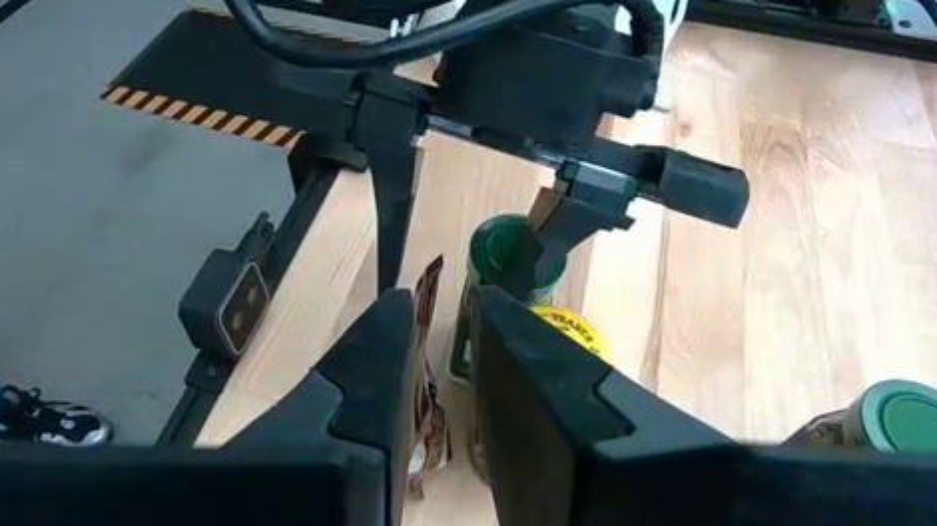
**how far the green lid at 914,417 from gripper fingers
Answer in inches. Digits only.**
9.5

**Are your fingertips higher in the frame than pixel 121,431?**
yes

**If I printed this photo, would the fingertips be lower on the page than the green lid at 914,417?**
no

